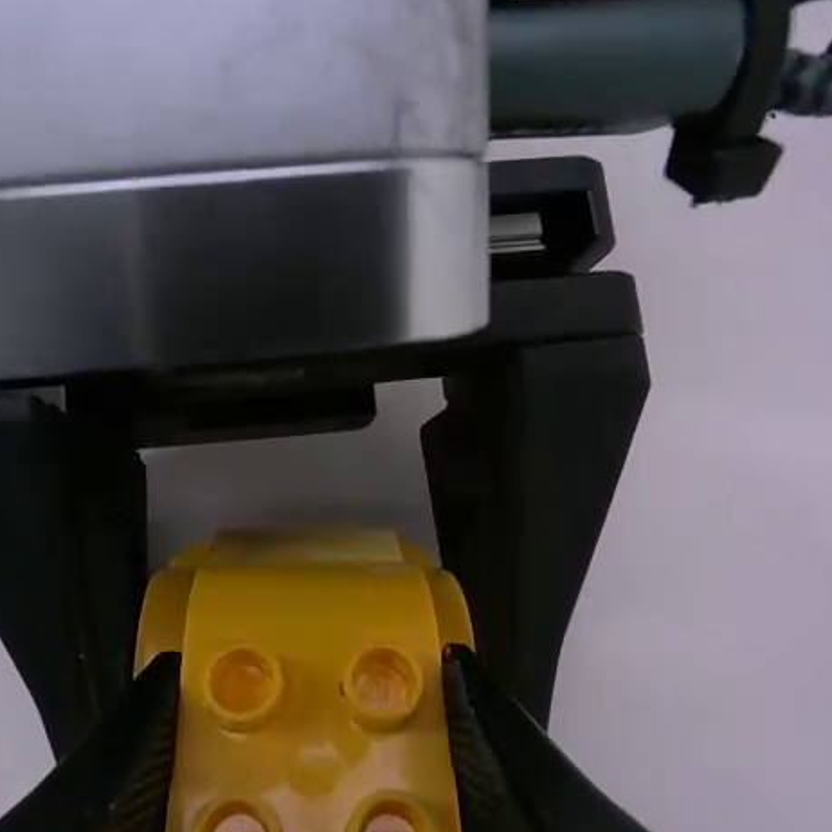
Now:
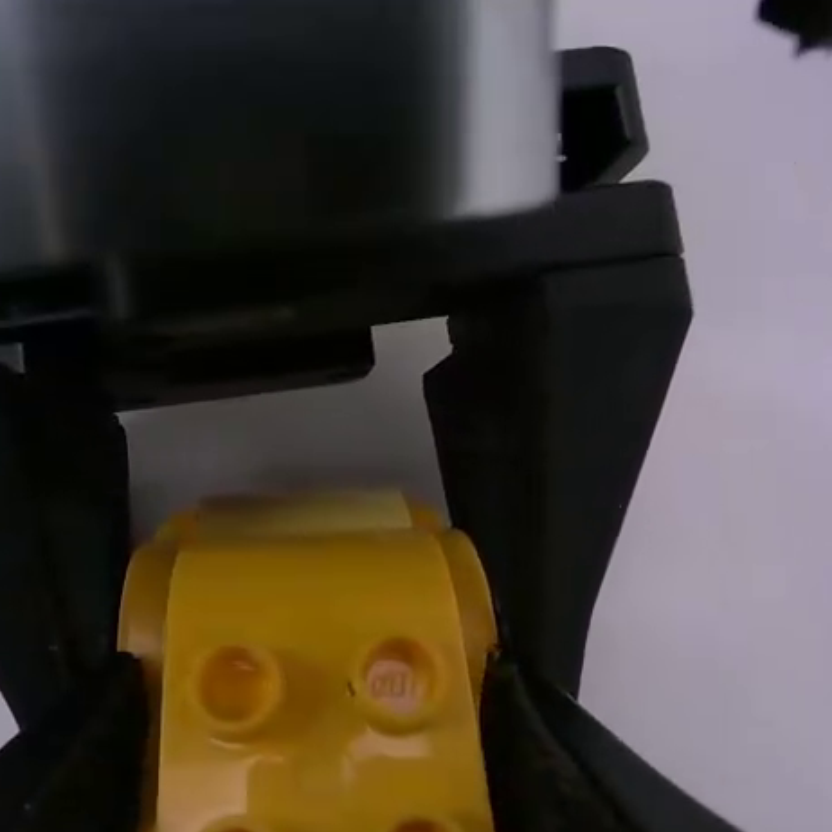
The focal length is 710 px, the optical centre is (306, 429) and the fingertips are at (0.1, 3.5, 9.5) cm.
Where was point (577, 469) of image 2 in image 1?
[545, 513]
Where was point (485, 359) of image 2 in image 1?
[472, 416]
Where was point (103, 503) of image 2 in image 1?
[130, 526]
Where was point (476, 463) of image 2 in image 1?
[461, 506]
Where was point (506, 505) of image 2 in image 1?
[486, 544]
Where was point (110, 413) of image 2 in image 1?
[134, 450]
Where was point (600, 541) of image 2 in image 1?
[570, 578]
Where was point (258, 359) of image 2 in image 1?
[270, 404]
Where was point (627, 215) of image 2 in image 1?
[594, 300]
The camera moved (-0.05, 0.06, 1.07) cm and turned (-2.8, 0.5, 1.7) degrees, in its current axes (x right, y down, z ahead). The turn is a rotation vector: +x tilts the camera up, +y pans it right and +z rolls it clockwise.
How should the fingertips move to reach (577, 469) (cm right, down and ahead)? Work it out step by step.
In image 1: (545, 513)
Lens distortion: small
With the camera's turn undone = (545, 513) rotated by (2.8, -0.5, -1.7) degrees = (539, 471)
Parallax in x = 539 − 577 = -38 px
Pixels from centre = 539 − 306 = 233 px
Depth = (focal length × move right − pixels from centre × move ahead) / parallax = (710 × (-0.05) − 233 × 1.07) / (-38) = (-35.5 − 249.31) / (-38) = -284.81 / (-38) = 7.5 cm
Right of the camera = (x − centre x) × depth / focal length = (577 − 306) × 7.5 / 710 = 2.9 cm
Down from the camera = (y − centre y) × depth / focal length = (469 − 429) × 7.5 / 710 = 0.4 cm
From the fingertips = (right, down, depth) − fingertips = (2.9, 0.4, 7.5) − (0.1, 3.5, 9.5) = (2.8, -3.1, -2.0) cm
Would the fingertips close on that exact spot? no
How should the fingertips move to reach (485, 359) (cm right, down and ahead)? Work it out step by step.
In image 1: (472, 416)
Lens distortion: small
With the camera's turn undone = (472, 416) rotated by (2.8, -0.5, -1.7) degrees = (465, 376)
Parallax in x = 465 − 485 = -20 px
Pixels from centre = 465 − 306 = 159 px
Depth = (focal length × move right − pixels from centre × move ahead) / parallax = (710 × (-0.05) − 159 × 1.07) / (-20) = (-35.5 − 170.13) / (-20) = -205.63 / (-20) = 10.3 cm
Right of the camera = (x − centre x) × depth / focal length = (485 − 306) × 10.3 / 710 = 2.6 cm
Down from the camera = (y − centre y) × depth / focal length = (359 − 429) × 10.3 / 710 = -1.0 cm
From the fingertips = (right, down, depth) − fingertips = (2.6, -1.0, 10.3) − (0.1, 3.5, 9.5) = (2.5, -4.5, 0.8) cm
Would the fingertips close on that exact spot? no
